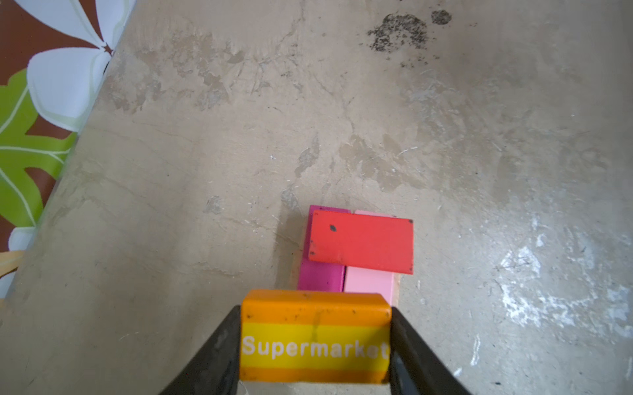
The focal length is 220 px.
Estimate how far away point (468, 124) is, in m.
0.187
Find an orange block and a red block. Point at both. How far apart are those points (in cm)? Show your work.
Orange block: pixel (313, 336), depth ≈ 8.2 cm
Red block: pixel (370, 242), depth ≈ 13.0 cm
Offset in the image plane ≈ 4.0 cm
Depth offset = 13.0 − 8.2 = 4.8 cm
Distance = √(offset in the image plane² + depth offset²) = √(4.0² + 4.8²) = 6.2 cm
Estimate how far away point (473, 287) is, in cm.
15.6
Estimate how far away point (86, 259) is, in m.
0.204
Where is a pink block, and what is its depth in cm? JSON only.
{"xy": [321, 276], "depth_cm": 14.2}
